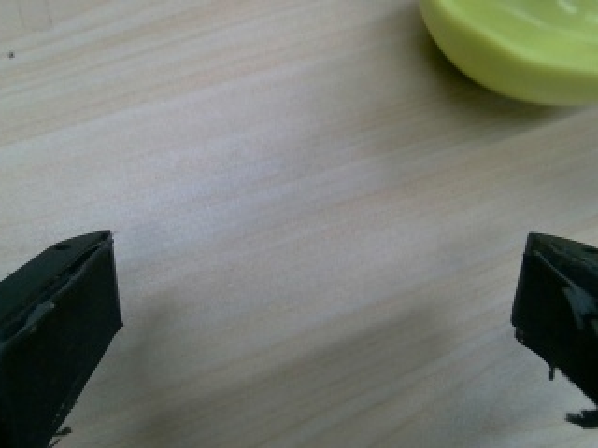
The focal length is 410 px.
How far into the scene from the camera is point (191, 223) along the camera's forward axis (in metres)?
0.115

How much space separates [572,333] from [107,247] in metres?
0.089

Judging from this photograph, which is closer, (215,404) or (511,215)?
(215,404)

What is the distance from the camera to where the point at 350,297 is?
113mm

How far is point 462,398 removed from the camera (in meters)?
0.108

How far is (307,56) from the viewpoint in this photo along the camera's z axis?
137 mm

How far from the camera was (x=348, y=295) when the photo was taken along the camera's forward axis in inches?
4.45

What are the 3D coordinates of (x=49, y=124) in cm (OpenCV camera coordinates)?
(-7.7, -3.1, 12.1)

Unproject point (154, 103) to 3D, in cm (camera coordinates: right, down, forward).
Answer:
(-4.6, -3.8, 12.6)

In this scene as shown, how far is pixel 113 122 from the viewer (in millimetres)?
123

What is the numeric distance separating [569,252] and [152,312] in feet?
0.314

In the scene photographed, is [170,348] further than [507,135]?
No

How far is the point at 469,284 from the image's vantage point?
0.385 feet

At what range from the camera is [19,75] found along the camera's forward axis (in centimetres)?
12.5

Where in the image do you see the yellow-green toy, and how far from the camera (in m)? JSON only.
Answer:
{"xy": [557, 45], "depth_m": 0.091}

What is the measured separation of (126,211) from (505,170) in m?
0.116

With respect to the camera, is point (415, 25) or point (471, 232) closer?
point (471, 232)

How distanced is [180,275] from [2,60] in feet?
0.308
